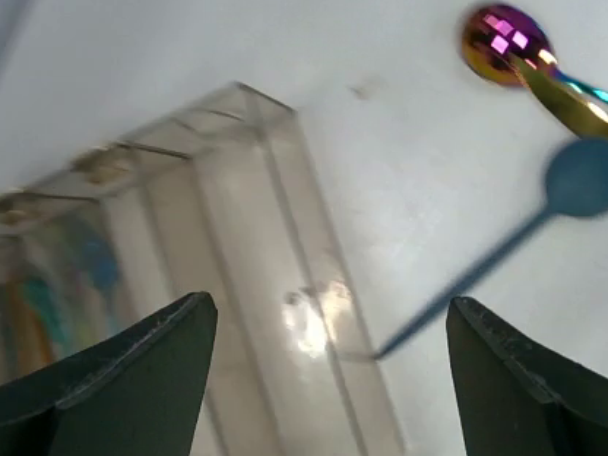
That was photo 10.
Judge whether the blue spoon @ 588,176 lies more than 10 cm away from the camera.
Yes.
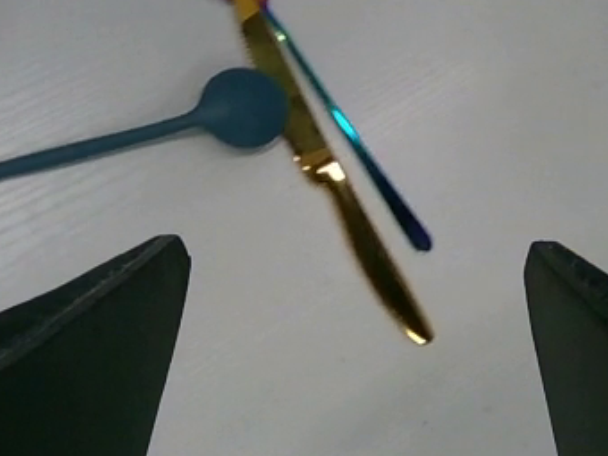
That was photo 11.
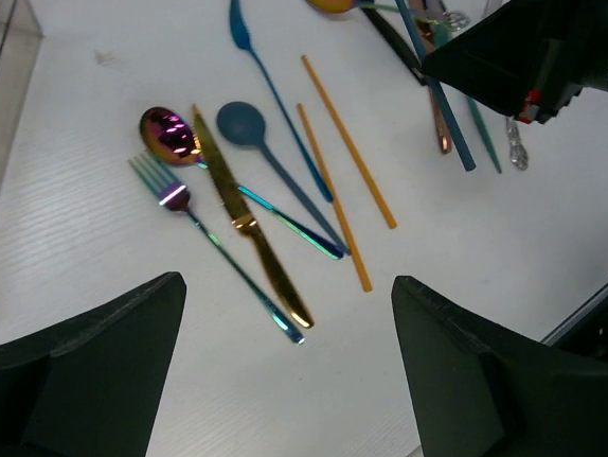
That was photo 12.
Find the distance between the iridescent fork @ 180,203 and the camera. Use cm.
Roughly 32.8 cm from the viewpoint.
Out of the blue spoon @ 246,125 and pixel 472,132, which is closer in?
Pretty sure it's the blue spoon @ 246,125.
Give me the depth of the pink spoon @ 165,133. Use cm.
It's about 32.2 cm away.
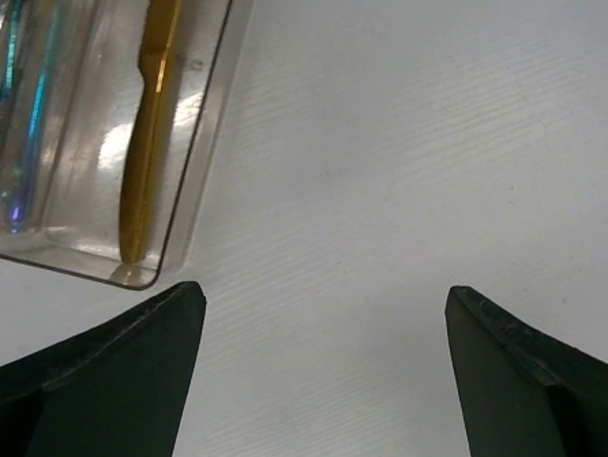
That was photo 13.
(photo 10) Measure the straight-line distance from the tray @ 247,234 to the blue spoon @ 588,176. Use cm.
Best guess: 20.7 cm.
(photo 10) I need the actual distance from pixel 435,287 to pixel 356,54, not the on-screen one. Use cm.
Roughly 14.9 cm.
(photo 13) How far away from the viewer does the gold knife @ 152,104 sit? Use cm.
28.0 cm, roughly.
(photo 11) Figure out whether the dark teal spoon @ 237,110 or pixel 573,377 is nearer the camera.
Pixel 573,377 is the nearer one.
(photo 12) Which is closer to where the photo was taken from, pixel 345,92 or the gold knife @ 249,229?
The gold knife @ 249,229, it seems.
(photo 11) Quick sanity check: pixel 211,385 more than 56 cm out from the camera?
No.
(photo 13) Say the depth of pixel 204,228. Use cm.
Its depth is about 29.8 cm.
